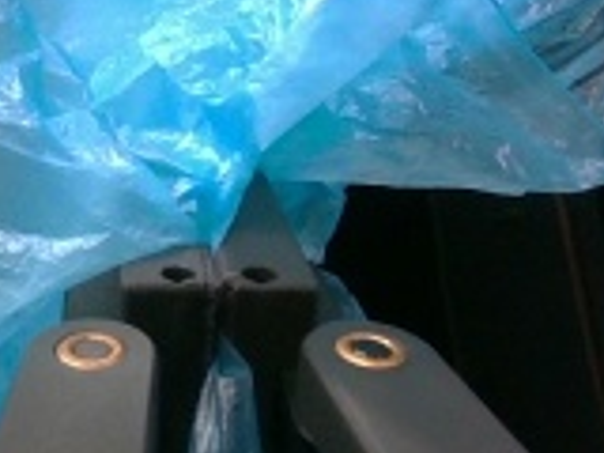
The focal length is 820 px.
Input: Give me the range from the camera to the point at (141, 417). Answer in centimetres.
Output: The distance from the camera to the point at (141, 417) is 6.6 centimetres.
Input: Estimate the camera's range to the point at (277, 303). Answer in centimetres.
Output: In this image, the depth of the point at (277, 303) is roughly 8.4 centimetres.
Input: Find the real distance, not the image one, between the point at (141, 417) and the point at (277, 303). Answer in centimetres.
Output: A straight line from the point at (141, 417) to the point at (277, 303) would be 2.2 centimetres long.
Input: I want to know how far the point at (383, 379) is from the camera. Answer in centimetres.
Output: From the viewpoint of this photo, the point at (383, 379) is 7.5 centimetres away.
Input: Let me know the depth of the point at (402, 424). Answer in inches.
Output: From the lens, the point at (402, 424) is about 2.7 inches away.
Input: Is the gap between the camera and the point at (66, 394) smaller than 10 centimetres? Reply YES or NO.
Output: YES
